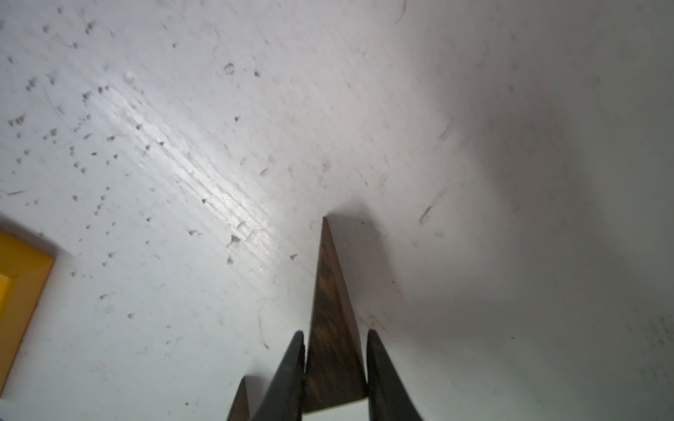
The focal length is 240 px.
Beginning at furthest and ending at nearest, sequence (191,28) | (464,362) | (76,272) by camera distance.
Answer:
1. (464,362)
2. (76,272)
3. (191,28)

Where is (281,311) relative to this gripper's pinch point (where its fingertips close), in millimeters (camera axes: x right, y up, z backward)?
(-26, 6, -14)

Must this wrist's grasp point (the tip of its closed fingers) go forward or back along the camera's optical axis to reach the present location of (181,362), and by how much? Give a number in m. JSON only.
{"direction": "forward", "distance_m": 0.020}

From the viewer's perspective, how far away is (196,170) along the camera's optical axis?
0.091m

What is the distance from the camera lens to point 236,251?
10.1 centimetres

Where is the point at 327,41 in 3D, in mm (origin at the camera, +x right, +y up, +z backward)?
(-3, 54, -82)

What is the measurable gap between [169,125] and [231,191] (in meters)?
0.031

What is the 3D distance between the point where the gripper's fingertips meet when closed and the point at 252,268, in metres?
0.046

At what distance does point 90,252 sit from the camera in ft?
0.324

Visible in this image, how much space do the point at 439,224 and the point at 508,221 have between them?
0.030m

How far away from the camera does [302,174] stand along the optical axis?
0.306 feet

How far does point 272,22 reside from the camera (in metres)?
0.079

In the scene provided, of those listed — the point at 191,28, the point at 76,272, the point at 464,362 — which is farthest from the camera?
the point at 464,362

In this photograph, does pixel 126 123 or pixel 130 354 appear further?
pixel 130 354

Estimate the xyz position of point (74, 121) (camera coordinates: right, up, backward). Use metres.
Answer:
(-0.095, 0.029, -0.086)

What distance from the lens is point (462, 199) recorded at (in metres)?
0.099

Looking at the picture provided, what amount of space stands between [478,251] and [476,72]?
0.222ft

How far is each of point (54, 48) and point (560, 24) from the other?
0.174 meters

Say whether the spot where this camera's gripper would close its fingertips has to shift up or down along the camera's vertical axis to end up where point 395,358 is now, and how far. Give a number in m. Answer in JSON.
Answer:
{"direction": "down", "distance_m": 0.020}

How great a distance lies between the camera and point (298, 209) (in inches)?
3.81

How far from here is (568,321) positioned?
0.384 ft

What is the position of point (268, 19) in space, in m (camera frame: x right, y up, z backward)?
(-0.023, 0.059, -0.079)

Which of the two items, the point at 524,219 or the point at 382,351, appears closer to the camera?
the point at 382,351

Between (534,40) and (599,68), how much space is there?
0.028m

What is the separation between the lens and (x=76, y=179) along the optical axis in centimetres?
9.1

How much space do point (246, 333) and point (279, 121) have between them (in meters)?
0.091

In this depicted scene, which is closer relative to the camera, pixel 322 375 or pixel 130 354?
pixel 322 375
